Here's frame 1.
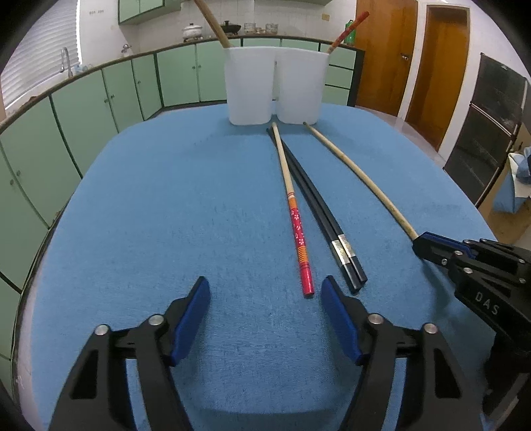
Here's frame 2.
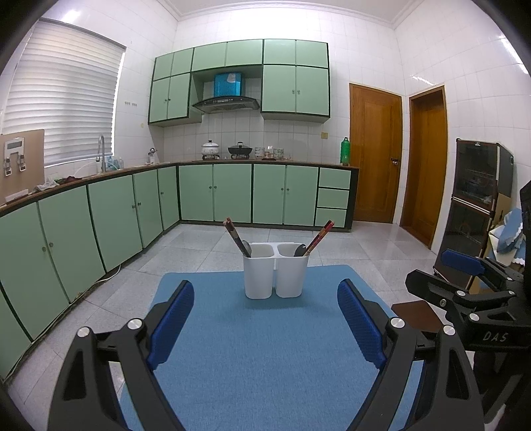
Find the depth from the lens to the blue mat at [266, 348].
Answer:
13.0 inches
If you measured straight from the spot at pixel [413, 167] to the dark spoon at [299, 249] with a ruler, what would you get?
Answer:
110.7 inches
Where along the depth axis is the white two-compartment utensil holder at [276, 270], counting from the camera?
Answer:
18.7 inches
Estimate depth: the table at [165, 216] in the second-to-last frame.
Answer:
6.3 inches
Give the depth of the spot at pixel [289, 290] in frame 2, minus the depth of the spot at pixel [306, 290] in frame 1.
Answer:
13.7 inches
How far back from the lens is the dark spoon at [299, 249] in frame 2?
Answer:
19.0 inches
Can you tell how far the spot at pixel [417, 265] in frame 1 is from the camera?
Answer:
5.2 inches
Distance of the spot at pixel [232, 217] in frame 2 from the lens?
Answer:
93.2 inches
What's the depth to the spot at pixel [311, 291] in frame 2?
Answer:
19.7 inches
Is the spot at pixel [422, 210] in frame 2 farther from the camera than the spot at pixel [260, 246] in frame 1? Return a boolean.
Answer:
true
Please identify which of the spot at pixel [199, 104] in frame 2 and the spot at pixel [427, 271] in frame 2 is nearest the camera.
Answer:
the spot at pixel [427, 271] in frame 2
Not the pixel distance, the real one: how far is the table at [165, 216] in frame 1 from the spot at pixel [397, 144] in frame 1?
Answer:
14.5 inches
